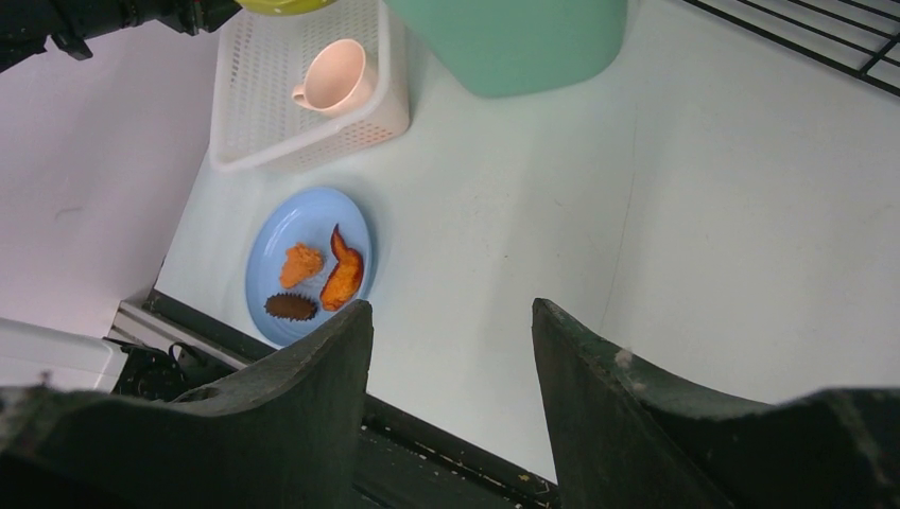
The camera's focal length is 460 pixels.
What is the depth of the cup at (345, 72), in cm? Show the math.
Actual size ≈ 8.5 cm
Edge pixels: (318, 112), (362, 48)
Size in the image = √((362 − 318)² + (112 − 48)²) = 78 px
Depth = focal length × actual size / size in the image = 460 × 8.5 / 78 = 50.1 cm
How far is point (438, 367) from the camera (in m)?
0.464
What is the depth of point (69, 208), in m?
0.670
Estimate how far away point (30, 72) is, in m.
0.605
